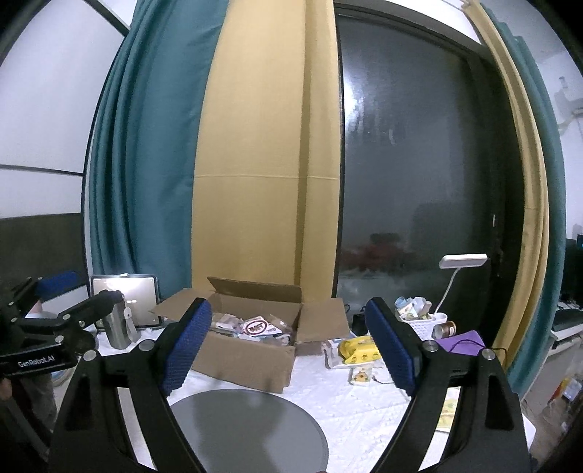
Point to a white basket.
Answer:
(421, 324)

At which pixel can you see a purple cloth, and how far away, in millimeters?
(463, 342), 423 millimeters

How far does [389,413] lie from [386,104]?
0.93 metres

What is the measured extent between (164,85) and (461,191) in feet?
3.87

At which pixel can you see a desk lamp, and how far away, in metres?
(461, 262), 0.440 metres

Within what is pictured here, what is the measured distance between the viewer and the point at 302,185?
24.78 inches

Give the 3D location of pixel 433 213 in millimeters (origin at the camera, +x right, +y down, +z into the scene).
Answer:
(572, -100, 751)

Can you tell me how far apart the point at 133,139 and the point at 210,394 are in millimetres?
773

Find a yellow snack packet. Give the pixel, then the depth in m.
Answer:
(359, 349), 0.491 m

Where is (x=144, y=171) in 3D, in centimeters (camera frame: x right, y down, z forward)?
(-44.8, -21.0, 57.8)

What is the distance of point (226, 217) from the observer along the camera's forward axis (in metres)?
0.61

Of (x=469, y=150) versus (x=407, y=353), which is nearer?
(x=407, y=353)

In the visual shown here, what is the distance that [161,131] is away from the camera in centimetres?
56.6

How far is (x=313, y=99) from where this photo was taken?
1.640 ft

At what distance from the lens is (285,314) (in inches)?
25.42

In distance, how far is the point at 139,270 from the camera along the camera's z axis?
0.64 meters

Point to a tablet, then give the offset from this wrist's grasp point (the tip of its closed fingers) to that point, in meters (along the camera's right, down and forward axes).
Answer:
(131,298), offset (-0.497, 0.155, 0.442)

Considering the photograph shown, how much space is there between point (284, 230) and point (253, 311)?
0.26 m

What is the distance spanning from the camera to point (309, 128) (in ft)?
1.71

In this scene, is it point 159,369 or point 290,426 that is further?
point 290,426

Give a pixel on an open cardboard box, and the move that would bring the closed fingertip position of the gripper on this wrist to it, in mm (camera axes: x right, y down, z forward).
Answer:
(244, 358), offset (-90, 212, 282)

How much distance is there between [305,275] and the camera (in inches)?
24.04

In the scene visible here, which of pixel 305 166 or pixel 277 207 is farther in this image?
pixel 277 207
